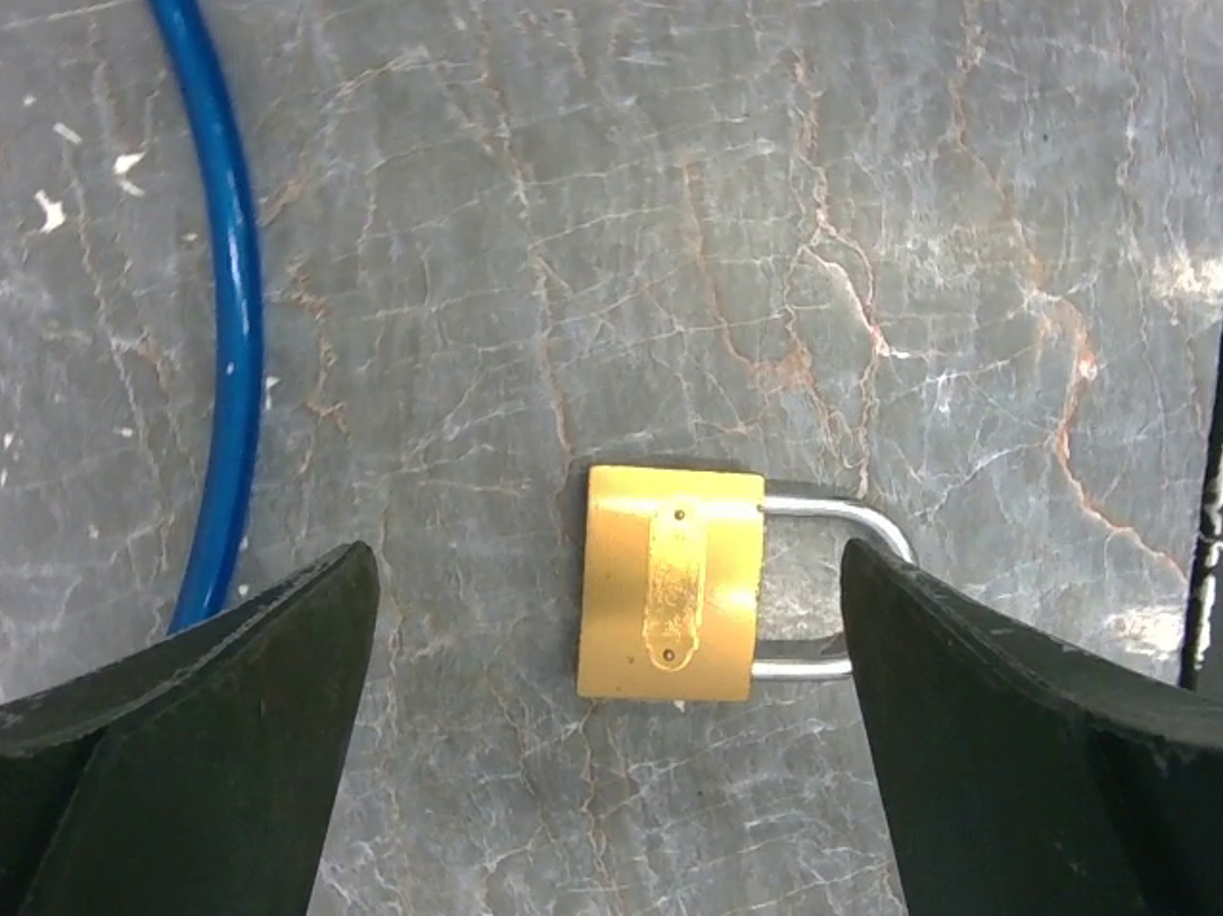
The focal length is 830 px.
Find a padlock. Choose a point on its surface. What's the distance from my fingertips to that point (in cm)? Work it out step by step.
Where the fingertips would meet: at (606, 562), depth ≈ 14.9 cm
Padlock: at (673, 518), depth ≈ 23.1 cm
Ahead = object depth - fingertip depth = 23.1 - 14.9 = 8.2 cm
Right of the fingertips ≈ 1.8 cm
Down from the fingertips ≈ -0.2 cm
Straight-line distance = √(ahead² + right² + down²) = √(8.2² + 1.8² + (-0.2)²) = 8.4 cm
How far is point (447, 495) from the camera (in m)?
0.24
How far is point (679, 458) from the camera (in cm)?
24.6
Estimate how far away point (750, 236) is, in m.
0.24
